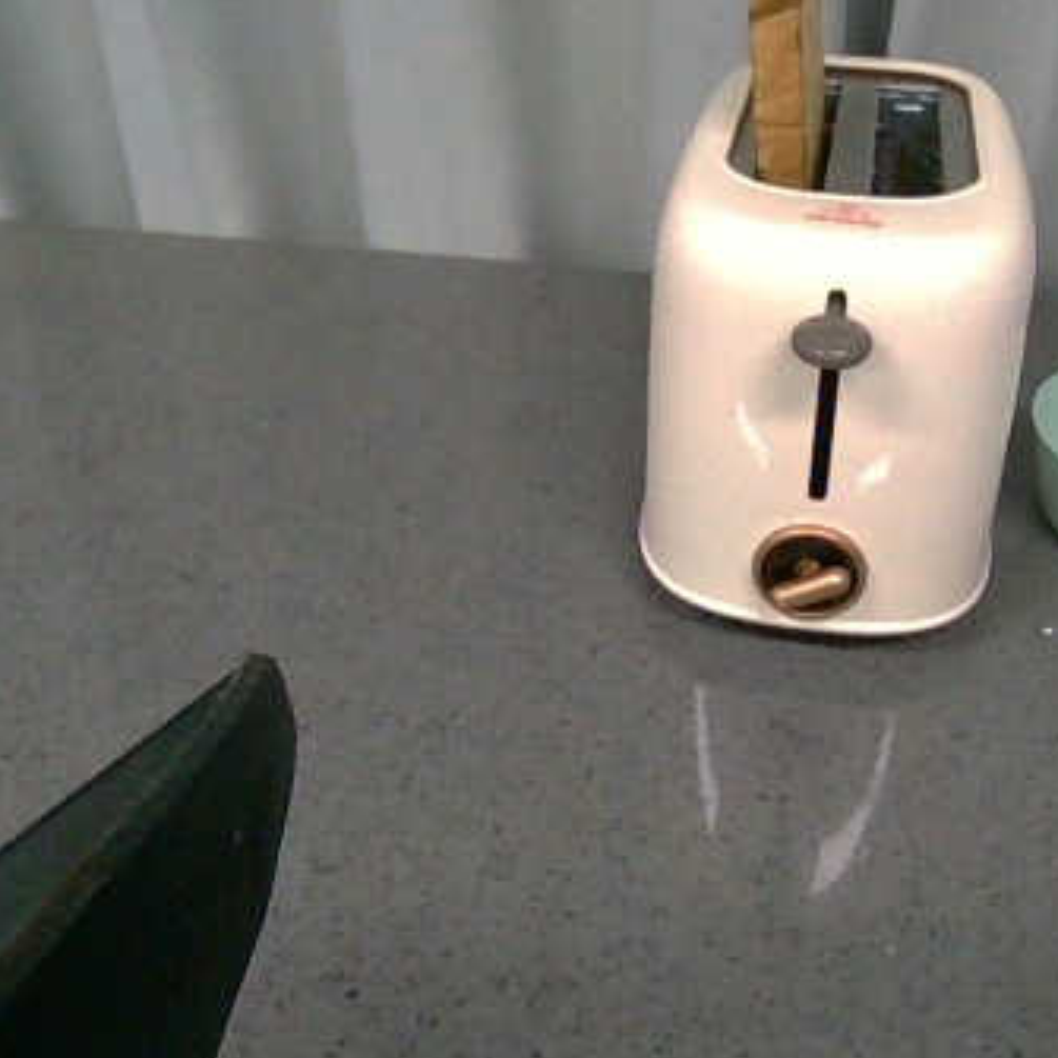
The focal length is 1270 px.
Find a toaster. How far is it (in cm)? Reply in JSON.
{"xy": [838, 323], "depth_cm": 37.0}
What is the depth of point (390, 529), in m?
0.52
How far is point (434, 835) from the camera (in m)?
0.39
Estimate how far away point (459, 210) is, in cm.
75.0
